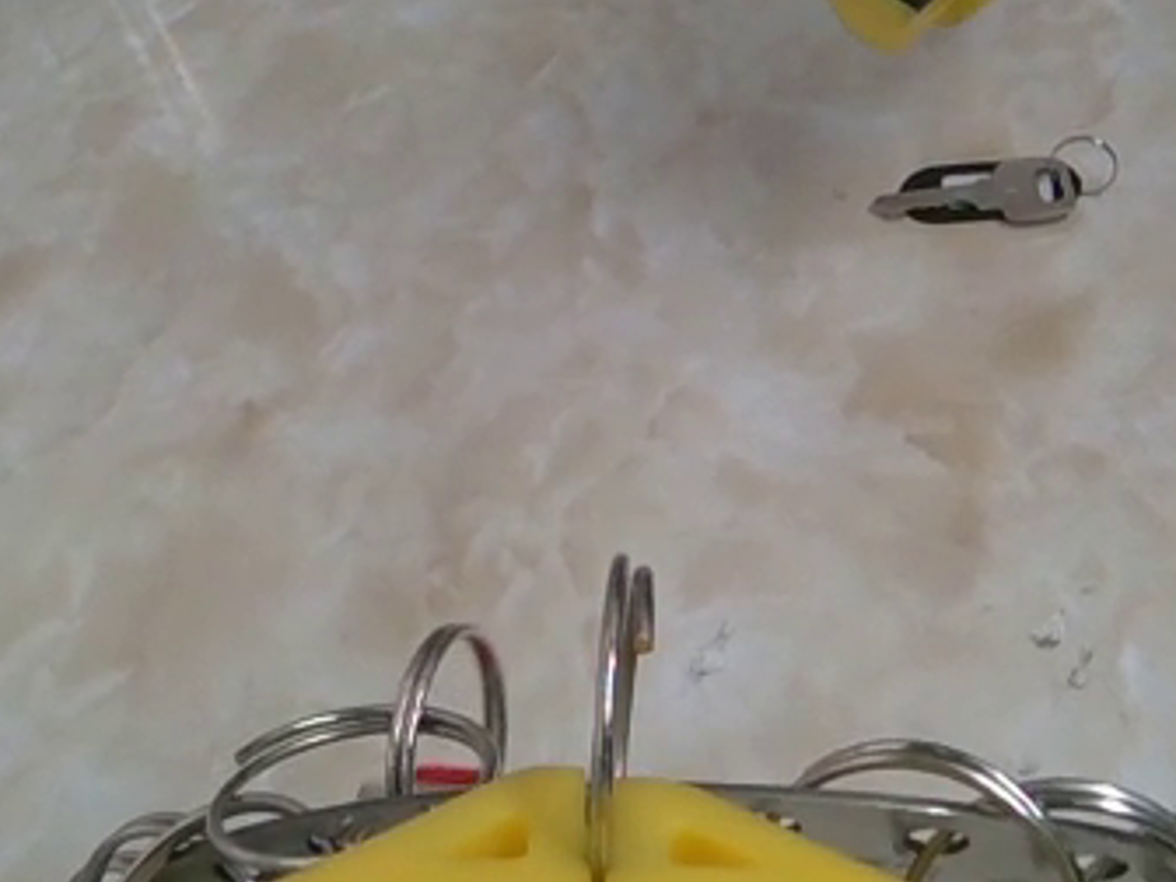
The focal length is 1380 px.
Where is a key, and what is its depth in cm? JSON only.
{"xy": [1020, 194], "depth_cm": 37.8}
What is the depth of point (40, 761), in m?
0.320
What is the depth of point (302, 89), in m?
0.494
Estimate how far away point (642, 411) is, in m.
0.356
